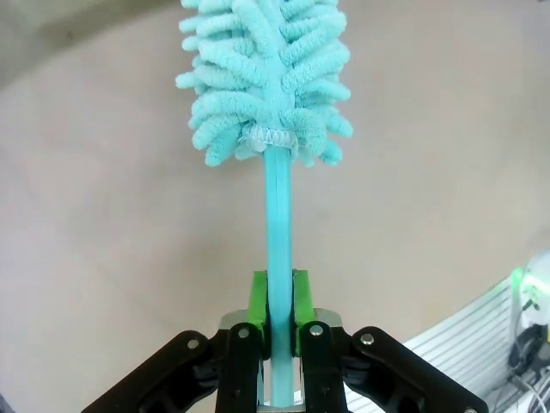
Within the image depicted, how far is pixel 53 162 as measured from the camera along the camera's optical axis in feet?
0.74

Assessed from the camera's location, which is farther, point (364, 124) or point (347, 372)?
point (364, 124)

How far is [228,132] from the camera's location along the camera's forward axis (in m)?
0.11

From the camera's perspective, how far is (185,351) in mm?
93

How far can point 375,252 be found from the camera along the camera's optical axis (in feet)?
0.98

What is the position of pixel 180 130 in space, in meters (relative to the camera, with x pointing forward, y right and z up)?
(0.244, -0.083, 0.076)

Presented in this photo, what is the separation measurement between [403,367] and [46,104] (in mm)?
324

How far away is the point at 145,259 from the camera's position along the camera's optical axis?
0.26m

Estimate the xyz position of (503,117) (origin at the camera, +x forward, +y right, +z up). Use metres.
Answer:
(0.310, 0.284, 0.132)

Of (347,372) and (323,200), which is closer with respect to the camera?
(347,372)

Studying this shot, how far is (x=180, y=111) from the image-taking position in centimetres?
24.0

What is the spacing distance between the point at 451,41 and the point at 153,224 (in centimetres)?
37.2

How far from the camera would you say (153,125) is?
23.8 centimetres

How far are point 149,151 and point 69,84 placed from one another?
0.11 metres

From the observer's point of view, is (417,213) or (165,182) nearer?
(165,182)

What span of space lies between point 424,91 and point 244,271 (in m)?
0.26

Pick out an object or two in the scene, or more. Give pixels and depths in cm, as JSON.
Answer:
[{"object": "duster", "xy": [267, 68], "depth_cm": 10.5}]

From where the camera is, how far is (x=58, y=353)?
10.00 inches
